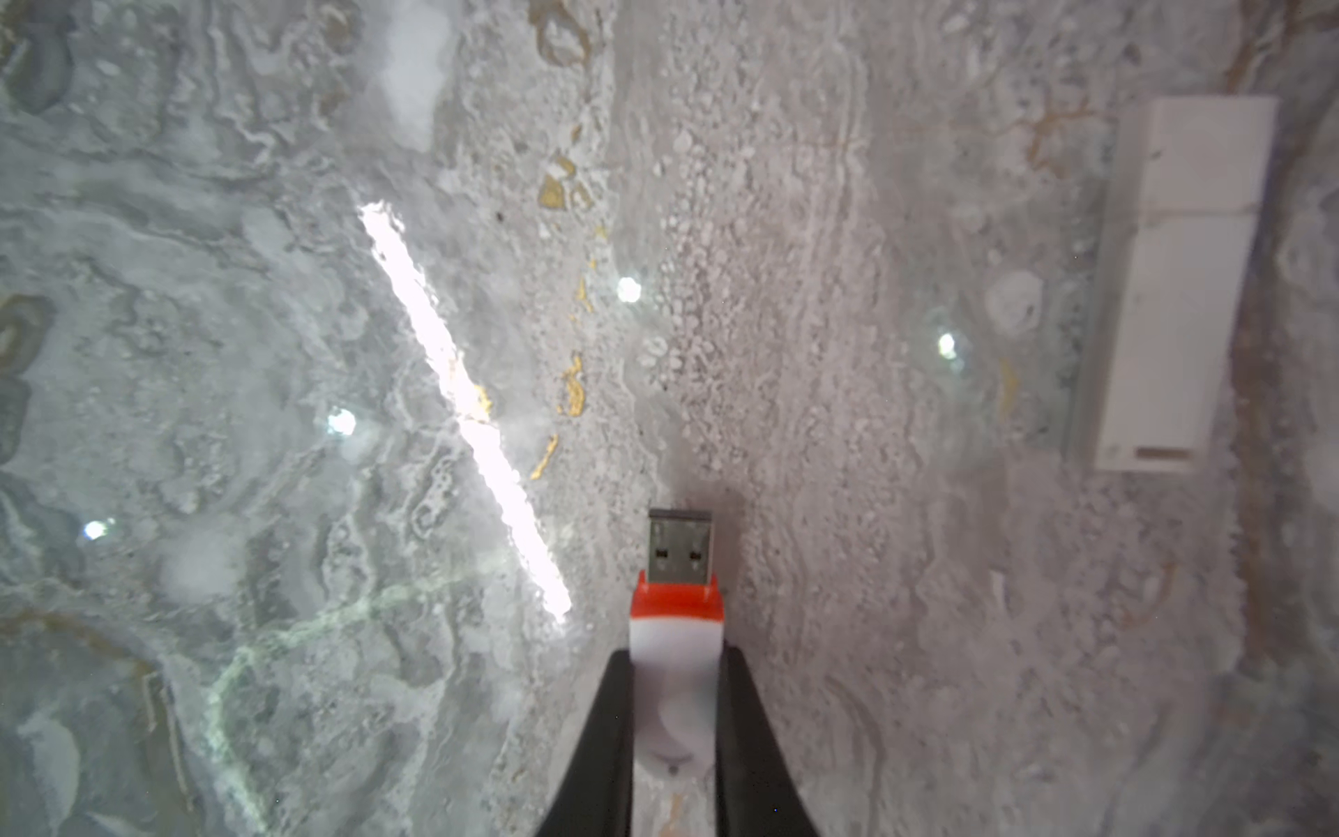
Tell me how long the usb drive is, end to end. Approx. 0.048 meters.
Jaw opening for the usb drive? Approx. 0.017 meters.
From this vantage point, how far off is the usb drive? Approx. 0.085 meters.
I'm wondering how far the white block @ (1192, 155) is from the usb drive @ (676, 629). Approx. 0.110 meters.
